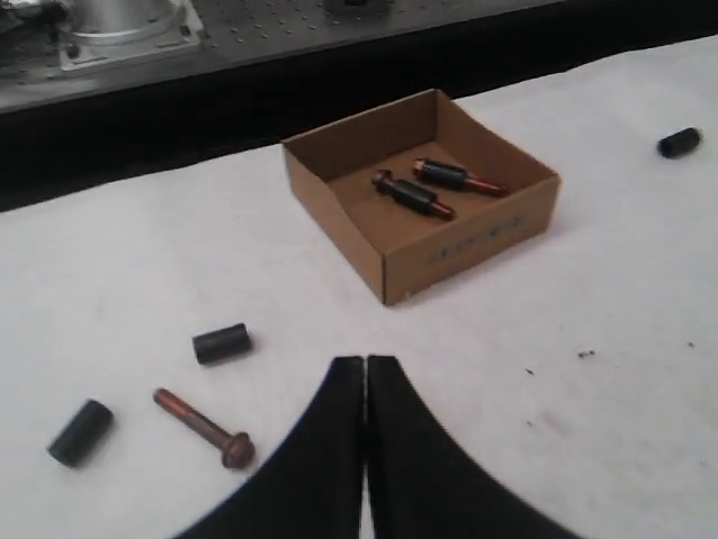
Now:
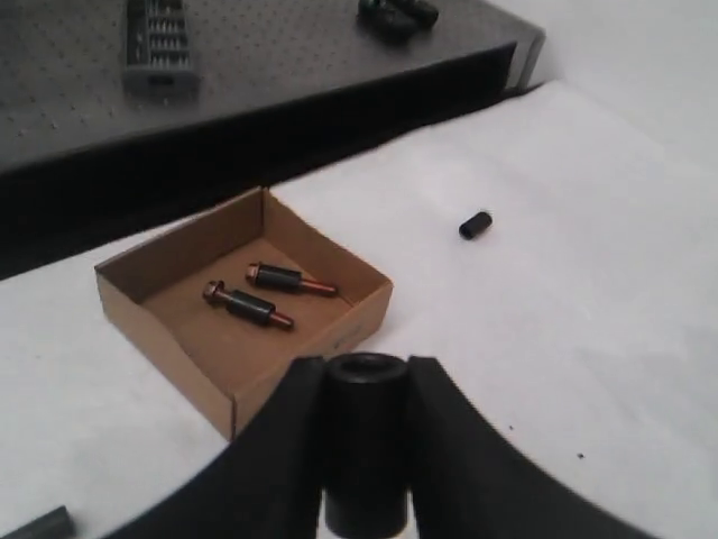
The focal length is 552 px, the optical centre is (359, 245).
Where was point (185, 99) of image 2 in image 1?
[378, 13]
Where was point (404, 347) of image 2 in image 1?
[570, 248]
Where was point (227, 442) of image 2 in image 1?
[378, 302]
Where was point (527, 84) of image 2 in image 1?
out of view
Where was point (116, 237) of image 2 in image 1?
[307, 136]
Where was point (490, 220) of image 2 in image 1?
[699, 139]
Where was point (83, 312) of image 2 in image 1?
[274, 189]
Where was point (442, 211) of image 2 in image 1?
[639, 127]
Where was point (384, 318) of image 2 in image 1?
[551, 221]
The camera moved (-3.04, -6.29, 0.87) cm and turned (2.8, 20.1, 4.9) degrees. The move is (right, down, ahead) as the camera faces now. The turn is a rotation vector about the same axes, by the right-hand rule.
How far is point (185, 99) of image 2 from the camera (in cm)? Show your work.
Same point in image 1: (378, 13)
Lens distortion: small
Without the rotation = (378, 13) rotated by (-2.8, -20.1, -4.9) degrees = (160, 40)
Shift in y = 40 - 99 = -59 px
Pixels from centre = 40 - 245 = -205 px
Depth = (focal length * move down - pixels from centre * move ahead) / shift = (552 * (-6.29) - (-205) * 0.87) / (-59) = (-3472.08 - (-178.35)) / (-59) = -3293.73 / (-59) = 55.8 cm
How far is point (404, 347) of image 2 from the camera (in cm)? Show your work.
Same point in image 1: (570, 248)
Lens distortion: small
Without the rotation = (570, 248) rotated by (-2.8, -20.1, -4.9) degrees = (368, 265)
Shift in y = 265 - 347 = -82 px
Pixels from centre = 265 - 245 = 20 px
Depth = (focal length * move down - pixels from centre * move ahead) / shift = (552 * (-6.29) - 20 * 0.87) / (-82) = (-3472.08 - 17.4) / (-82) = -3489.48 / (-82) = 42.6 cm
